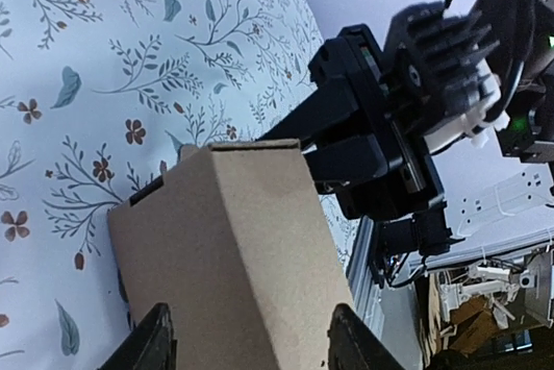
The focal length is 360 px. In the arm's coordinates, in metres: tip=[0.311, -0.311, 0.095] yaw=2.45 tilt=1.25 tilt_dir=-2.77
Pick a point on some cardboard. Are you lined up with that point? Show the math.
Cardboard: pixel (227, 241)
Where the gripper would land, going straight down: (79, 311)
Error right in the image ≈ -0.001 m
Error up in the image ≈ 0.026 m
Image right, in the arm's axes = (cos(yaw), sin(yaw)) = (cos(2.45), sin(2.45)) = (-0.770, 0.638)
Image up, in the arm's axes = (-sin(yaw), cos(yaw)) = (-0.638, -0.770)
Move = error right × image right + error up × image up = -0.001 × (-0.770, 0.638) + 0.026 × (-0.638, -0.770) = (-0.016, -0.021) m
New position = tip + move = (0.311, -0.311) + (-0.016, -0.021) = (0.295, -0.332) m
Length of the move = √((-0.016)² + (-0.021)²) = 0.026 m
Lined up (within 0.02 m)? 0.026 ≥ 0.02, so no
